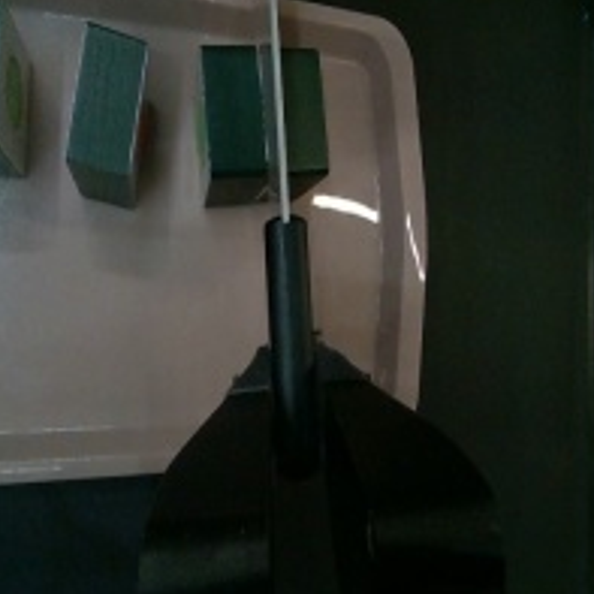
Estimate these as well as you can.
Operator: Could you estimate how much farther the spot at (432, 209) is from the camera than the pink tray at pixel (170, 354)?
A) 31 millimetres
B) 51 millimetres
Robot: B
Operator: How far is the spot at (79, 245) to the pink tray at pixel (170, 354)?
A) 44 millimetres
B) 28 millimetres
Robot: A
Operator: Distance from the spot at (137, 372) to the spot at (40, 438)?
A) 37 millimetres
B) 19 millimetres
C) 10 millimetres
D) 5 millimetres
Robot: A
